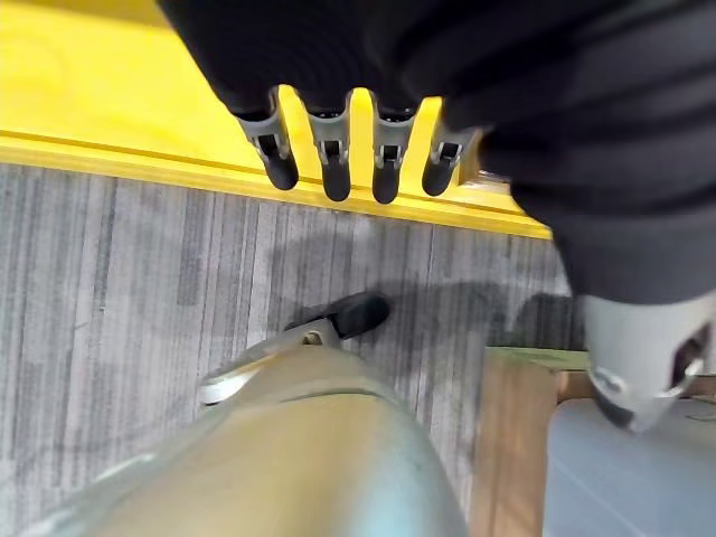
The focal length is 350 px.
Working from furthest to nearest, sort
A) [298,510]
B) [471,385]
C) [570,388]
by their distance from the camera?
[471,385] → [570,388] → [298,510]

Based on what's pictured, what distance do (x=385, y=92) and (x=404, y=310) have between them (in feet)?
1.79

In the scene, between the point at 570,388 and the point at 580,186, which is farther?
the point at 570,388

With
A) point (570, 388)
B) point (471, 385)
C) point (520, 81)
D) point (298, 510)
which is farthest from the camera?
point (471, 385)

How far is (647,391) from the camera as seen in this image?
4.41 inches

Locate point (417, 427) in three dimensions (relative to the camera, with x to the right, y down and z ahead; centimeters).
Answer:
(2.9, 7.8, 19.8)

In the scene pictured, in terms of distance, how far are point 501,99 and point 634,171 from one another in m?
0.03

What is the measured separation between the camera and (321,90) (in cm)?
10.0

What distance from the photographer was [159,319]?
1.904 ft

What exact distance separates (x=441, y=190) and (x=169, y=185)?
0.55m

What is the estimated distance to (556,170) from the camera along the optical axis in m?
0.07

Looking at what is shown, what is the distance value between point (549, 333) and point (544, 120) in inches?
26.98

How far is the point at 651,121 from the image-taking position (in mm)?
56

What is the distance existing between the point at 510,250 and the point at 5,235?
846 millimetres

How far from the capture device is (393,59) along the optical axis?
0.247 ft

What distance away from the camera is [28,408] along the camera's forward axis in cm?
54.8

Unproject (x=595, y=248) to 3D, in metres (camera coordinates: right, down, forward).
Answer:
(0.052, -0.009, 0.080)

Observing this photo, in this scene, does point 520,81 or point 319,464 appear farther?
point 319,464

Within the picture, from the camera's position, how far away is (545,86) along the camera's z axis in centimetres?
6.1

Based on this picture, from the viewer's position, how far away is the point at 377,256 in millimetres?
625

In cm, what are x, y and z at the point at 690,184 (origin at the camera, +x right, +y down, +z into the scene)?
(5.6, -1.9, 6.1)

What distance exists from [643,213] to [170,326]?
64.5 cm

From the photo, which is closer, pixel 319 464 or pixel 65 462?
pixel 319 464
